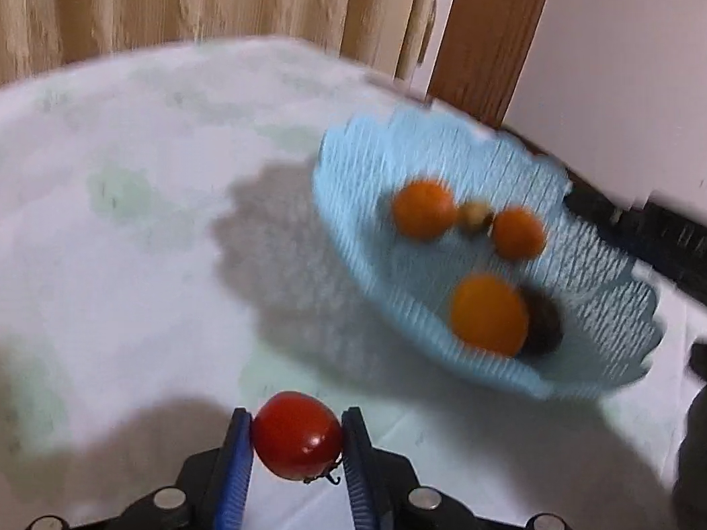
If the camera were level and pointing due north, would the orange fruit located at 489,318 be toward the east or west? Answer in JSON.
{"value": "east"}
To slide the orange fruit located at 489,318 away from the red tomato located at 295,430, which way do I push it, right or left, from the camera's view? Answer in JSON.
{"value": "right"}
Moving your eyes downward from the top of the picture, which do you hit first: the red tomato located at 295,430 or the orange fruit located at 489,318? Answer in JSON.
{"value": "the orange fruit"}
